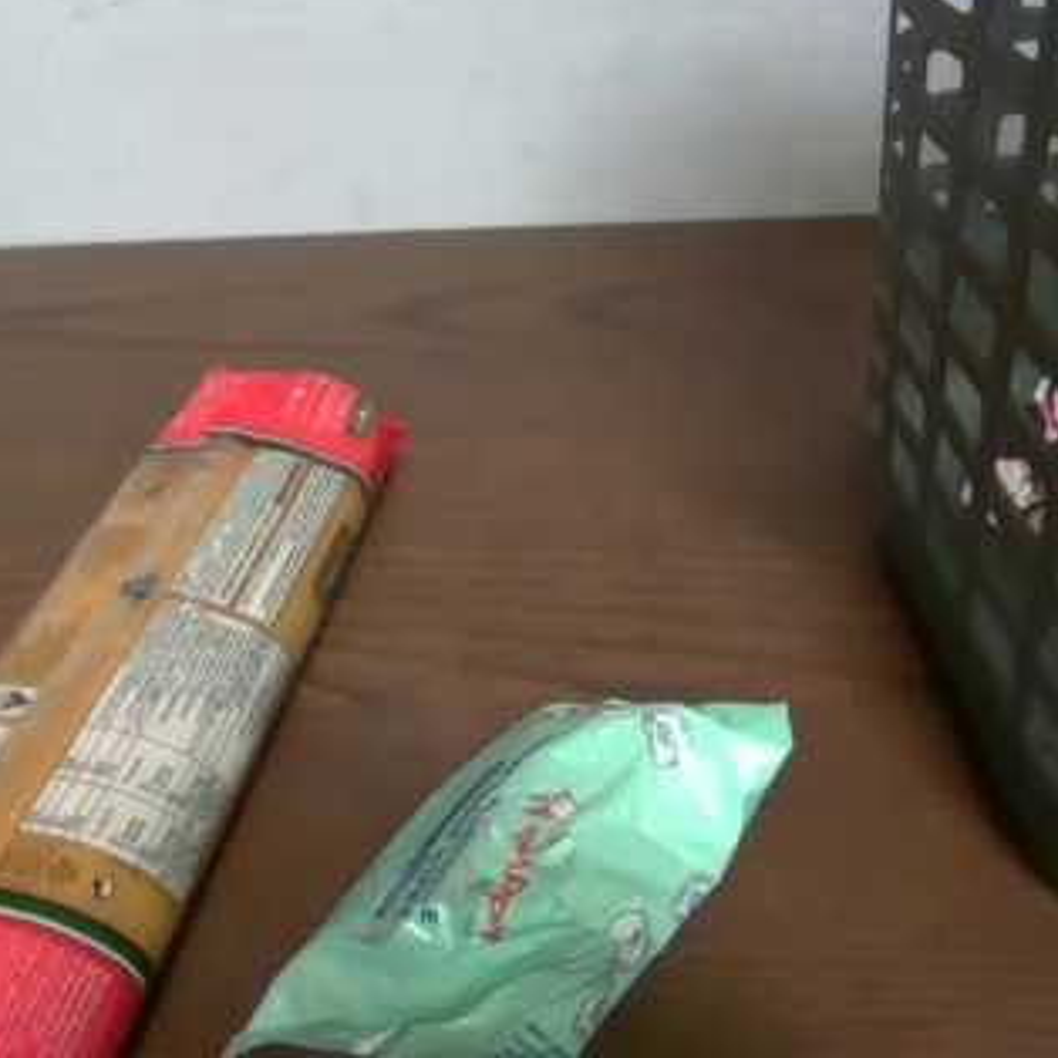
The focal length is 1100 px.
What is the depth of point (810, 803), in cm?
29.1
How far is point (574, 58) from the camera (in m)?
0.559
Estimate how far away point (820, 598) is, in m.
0.354
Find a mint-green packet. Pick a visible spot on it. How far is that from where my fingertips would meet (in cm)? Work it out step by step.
Where the fingertips would meet: pixel (410, 840), depth ~ 9.5 cm
Mint-green packet: pixel (544, 874), depth ~ 22.4 cm
Ahead = object depth - fingertip depth = 22.4 - 9.5 = 12.9 cm
Right of the fingertips ~ 2.6 cm
Down from the fingertips ~ 5.3 cm
Straight-line distance = sqrt(ahead**2 + right**2 + down**2) = sqrt(12.9**2 + 2.6**2 + 5.3**2) = 14.2 cm
